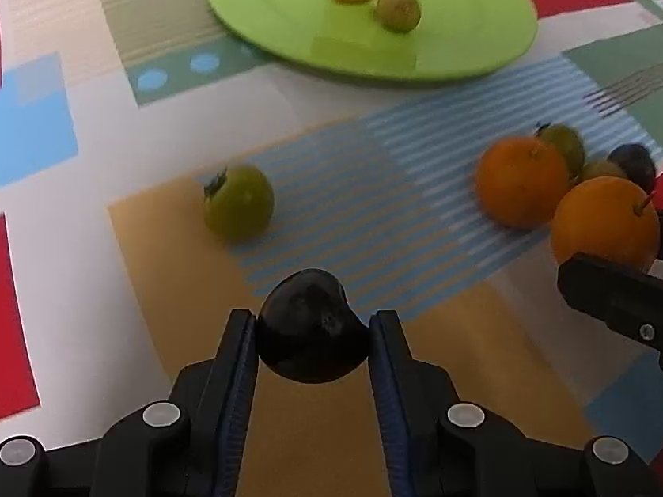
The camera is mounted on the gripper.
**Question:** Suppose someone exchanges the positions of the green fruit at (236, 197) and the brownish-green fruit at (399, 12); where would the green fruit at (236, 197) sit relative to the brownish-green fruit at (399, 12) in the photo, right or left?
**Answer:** right

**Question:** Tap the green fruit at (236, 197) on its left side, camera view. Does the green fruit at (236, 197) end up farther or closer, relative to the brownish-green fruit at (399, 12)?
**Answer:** closer

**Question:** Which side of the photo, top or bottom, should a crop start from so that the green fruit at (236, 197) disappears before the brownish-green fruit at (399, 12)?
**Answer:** bottom

